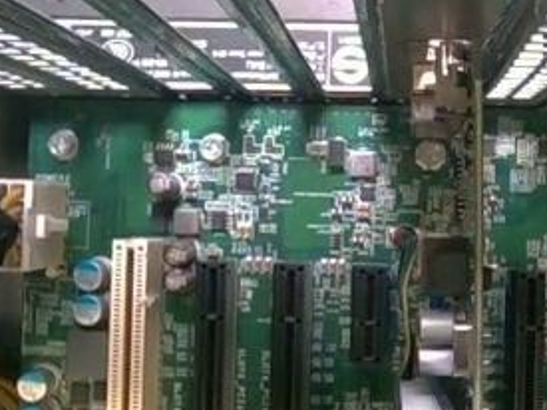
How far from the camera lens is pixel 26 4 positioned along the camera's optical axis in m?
0.129

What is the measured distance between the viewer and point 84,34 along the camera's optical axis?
15.2 cm

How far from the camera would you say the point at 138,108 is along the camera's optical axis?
222 mm

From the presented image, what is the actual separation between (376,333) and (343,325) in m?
0.011

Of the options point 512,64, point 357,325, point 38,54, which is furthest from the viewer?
point 357,325

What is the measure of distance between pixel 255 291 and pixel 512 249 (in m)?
0.070

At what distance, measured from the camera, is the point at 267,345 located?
215 mm

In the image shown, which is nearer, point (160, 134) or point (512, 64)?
point (512, 64)

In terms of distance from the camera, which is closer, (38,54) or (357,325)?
(38,54)

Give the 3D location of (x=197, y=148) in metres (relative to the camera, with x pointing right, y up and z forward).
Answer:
(-0.020, 0.016, 0.220)

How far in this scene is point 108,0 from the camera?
0.402ft

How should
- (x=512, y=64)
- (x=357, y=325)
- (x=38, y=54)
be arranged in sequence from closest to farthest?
1. (x=512, y=64)
2. (x=38, y=54)
3. (x=357, y=325)

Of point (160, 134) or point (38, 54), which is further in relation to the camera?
point (160, 134)

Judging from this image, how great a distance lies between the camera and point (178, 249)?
0.700 feet

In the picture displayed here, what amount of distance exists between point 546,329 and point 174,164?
110 millimetres

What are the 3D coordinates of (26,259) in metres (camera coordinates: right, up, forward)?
(-0.061, -0.014, 0.203)

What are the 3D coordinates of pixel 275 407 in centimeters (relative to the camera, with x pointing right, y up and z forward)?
(0.1, -5.4, 21.3)

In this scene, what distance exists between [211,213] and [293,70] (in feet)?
0.180

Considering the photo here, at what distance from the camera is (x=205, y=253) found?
0.218 meters

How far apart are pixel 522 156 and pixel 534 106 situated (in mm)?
14

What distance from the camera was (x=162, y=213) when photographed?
0.220 meters

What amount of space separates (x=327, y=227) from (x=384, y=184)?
2.0 cm

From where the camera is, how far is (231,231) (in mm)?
217
